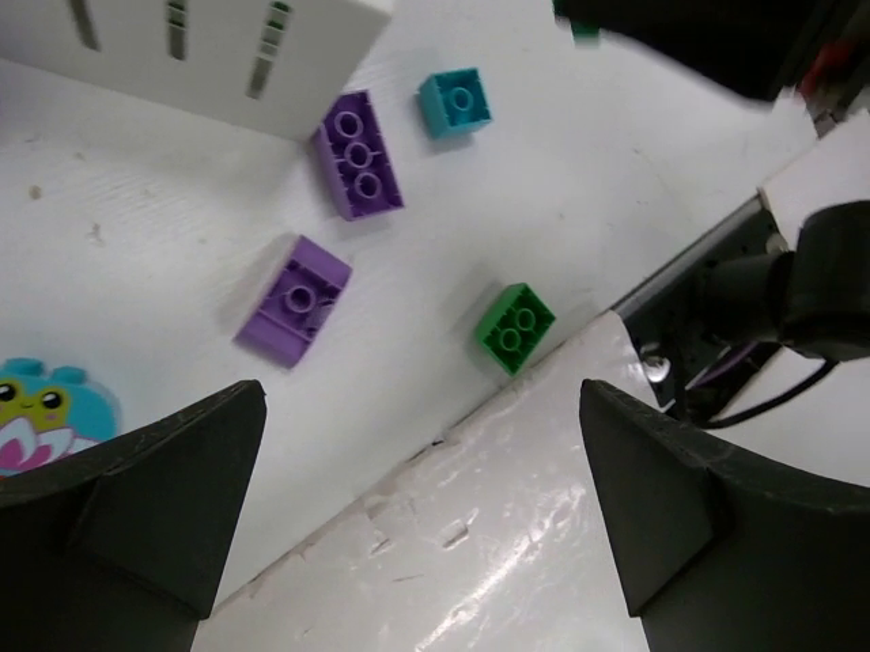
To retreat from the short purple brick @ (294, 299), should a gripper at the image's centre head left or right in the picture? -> right
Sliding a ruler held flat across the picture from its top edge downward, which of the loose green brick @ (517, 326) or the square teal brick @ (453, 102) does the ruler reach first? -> the square teal brick
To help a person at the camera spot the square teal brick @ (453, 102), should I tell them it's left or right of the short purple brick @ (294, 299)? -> right
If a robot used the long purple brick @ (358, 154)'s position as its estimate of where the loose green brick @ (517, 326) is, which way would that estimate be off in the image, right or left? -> left
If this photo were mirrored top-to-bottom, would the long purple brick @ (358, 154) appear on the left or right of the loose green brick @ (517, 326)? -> left
